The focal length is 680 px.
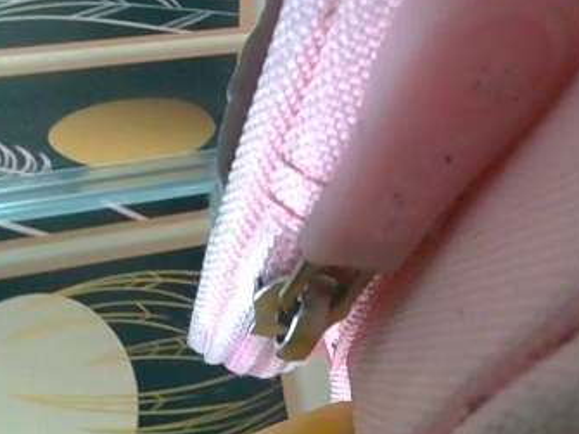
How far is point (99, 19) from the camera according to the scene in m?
0.586

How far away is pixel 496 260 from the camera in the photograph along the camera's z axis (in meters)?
0.068

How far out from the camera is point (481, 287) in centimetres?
6.9

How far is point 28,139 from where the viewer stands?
29.83 inches

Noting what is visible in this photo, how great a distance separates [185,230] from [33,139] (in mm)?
206

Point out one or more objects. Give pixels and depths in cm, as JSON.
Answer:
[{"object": "metal zipper slider", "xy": [298, 308], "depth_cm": 8.3}]

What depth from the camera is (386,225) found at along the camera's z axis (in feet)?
0.244

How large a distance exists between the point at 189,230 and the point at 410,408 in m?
0.803

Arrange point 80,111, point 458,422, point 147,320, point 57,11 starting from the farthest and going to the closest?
point 147,320, point 80,111, point 57,11, point 458,422

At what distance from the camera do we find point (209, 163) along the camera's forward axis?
2.831 feet

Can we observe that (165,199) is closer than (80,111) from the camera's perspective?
No

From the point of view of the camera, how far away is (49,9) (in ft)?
1.843

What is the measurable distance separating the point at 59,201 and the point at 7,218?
6.1 cm

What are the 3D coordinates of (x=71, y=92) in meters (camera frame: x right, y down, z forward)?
(-0.210, -0.122, 0.684)

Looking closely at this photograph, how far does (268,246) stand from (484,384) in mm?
31

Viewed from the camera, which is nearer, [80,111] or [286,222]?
[286,222]

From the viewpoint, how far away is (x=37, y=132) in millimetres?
745

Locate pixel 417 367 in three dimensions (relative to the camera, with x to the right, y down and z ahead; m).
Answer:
(0.014, 0.016, 0.074)
